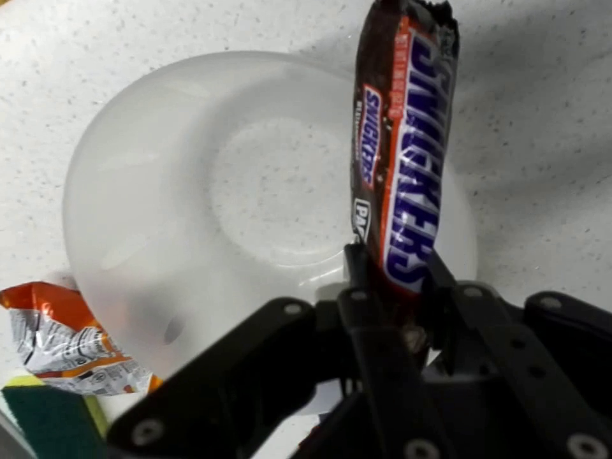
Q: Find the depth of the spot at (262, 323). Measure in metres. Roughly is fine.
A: Depth: 0.11 m.
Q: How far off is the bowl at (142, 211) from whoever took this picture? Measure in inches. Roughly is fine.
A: 11 in.
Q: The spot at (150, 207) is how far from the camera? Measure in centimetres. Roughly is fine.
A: Somewhere near 29 cm.
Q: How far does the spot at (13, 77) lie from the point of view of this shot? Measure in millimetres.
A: Its depth is about 286 mm.
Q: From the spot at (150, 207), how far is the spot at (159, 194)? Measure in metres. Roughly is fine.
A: roughly 0.01 m
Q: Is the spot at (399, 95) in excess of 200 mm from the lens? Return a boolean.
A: false
